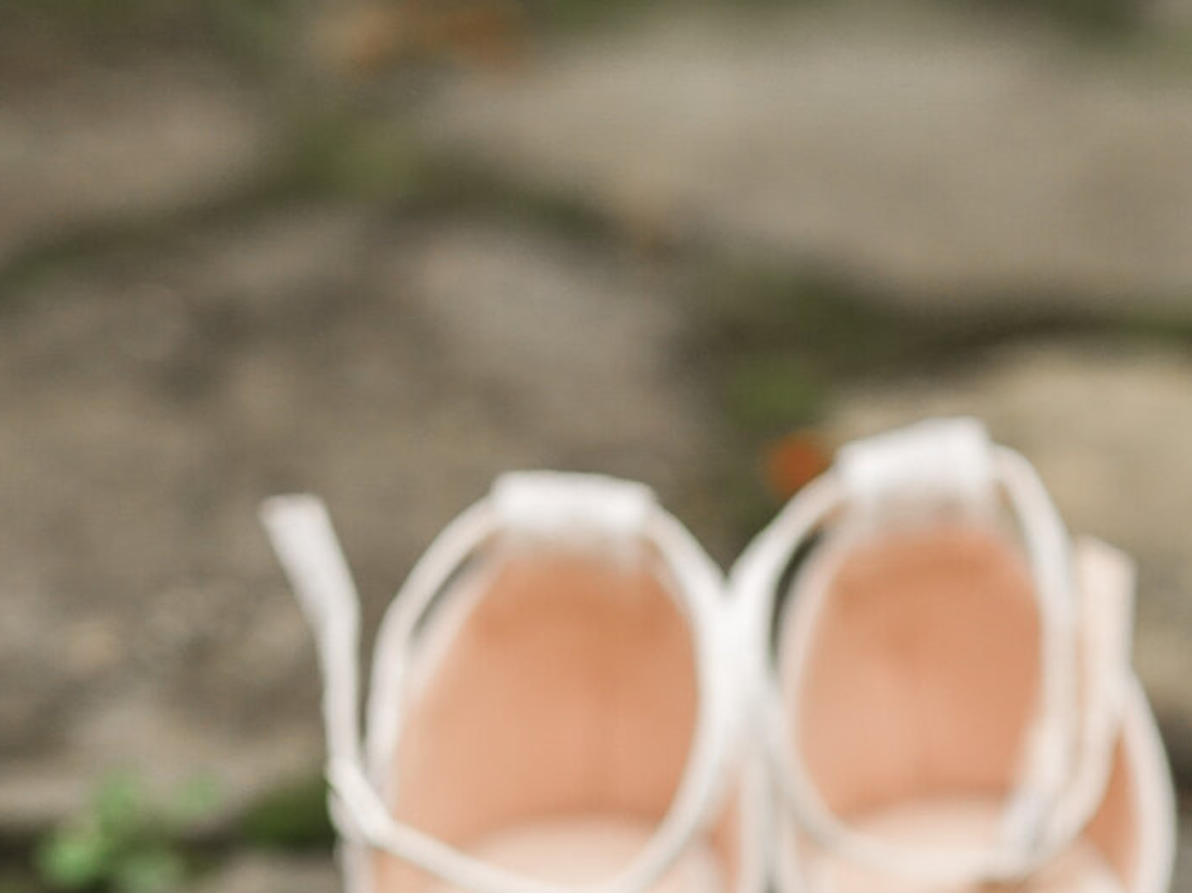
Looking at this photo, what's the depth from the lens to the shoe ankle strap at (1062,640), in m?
0.450 m
